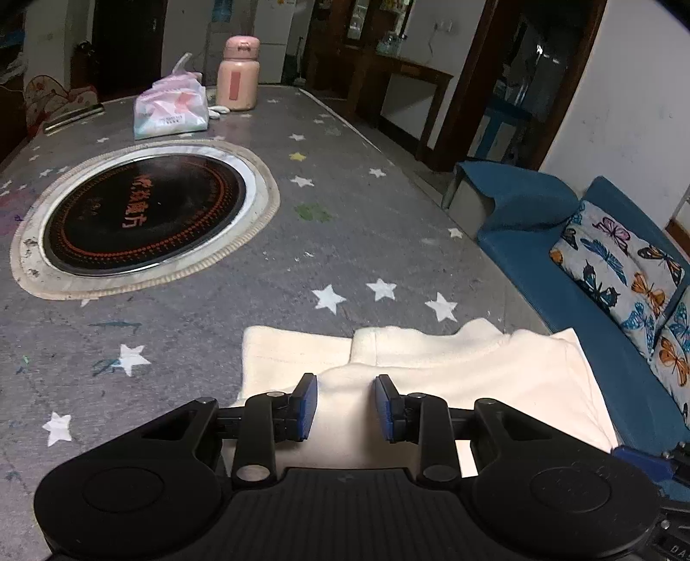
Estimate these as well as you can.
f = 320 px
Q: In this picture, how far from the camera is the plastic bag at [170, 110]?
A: 36.0 cm or so.
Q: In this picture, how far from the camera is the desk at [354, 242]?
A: 28.4 cm or so.
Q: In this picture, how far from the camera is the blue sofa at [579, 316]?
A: 83.9 cm or so.
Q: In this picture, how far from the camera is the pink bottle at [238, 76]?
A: 44.3 cm or so.
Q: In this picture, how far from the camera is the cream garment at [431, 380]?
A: 17.5 cm or so.
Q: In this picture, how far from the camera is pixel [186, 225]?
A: 25.8 cm or so.
